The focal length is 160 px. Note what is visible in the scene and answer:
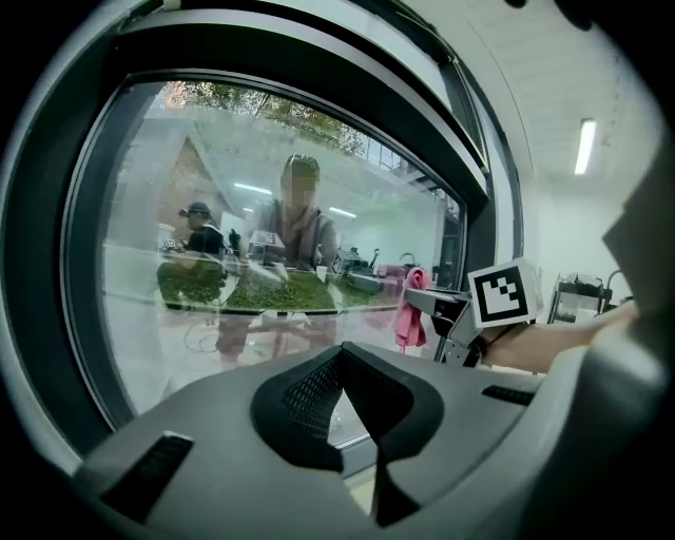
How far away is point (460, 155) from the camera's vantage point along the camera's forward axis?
245mm

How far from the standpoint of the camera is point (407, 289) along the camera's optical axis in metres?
0.26

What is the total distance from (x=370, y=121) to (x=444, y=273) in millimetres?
464

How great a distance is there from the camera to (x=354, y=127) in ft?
0.78

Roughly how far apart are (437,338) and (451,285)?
0.19 metres

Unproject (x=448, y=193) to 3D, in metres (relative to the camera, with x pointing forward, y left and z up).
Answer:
(0.387, -0.319, 0.213)

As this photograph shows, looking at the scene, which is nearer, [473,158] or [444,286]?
[473,158]

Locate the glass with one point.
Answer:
(254, 201)

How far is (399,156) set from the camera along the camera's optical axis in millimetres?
303

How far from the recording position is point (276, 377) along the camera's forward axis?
0.205 ft

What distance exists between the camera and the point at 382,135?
25.0cm

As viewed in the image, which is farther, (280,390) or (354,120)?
(354,120)

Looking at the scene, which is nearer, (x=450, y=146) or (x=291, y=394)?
(x=291, y=394)

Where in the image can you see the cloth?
[410,313]

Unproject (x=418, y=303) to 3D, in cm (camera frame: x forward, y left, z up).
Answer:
(23.5, -12.5, -6.0)

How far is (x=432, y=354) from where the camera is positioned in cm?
47.0

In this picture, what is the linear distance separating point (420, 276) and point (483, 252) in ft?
1.08

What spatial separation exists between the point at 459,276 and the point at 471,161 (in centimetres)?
33.9

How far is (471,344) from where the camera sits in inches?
6.03
